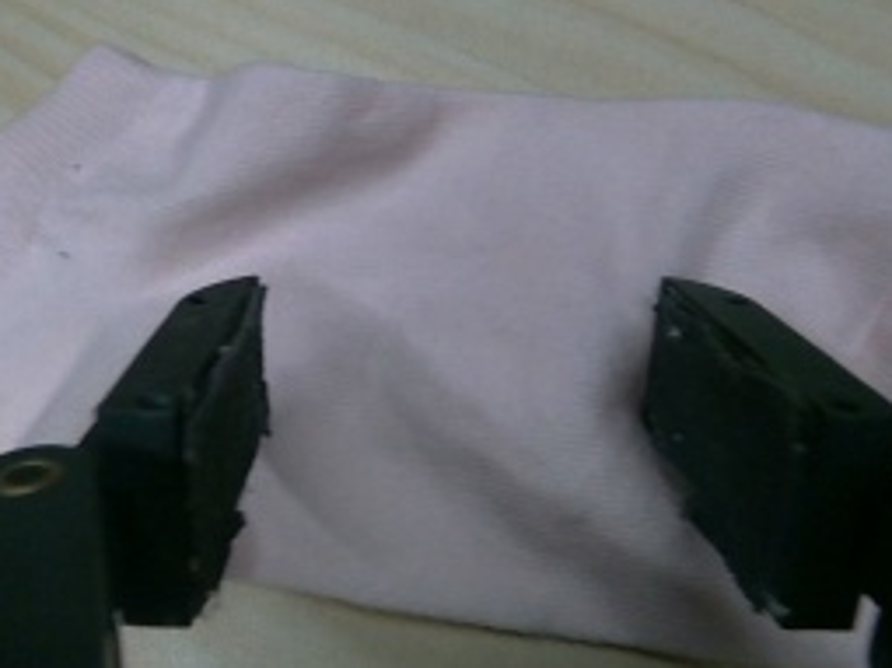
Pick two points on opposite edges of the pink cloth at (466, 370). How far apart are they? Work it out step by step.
True span: about 8.3 cm
Edges: (437, 618), (500, 94)
Span in the image = sqrt((500 - 437)^2 + (618 - 94)^2) = 528 px
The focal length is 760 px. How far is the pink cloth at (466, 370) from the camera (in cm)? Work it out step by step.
Distance = focal length * true span / span in the image = 760 * 8.3 / 528 = 11.9 cm
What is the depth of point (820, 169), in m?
0.12
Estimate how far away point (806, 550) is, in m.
0.07
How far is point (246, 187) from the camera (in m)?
0.13
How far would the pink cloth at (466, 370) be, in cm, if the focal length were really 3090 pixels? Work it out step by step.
Distance = focal length * true span / span in the image = 3090 * 8.3 / 528 = 48.6 cm
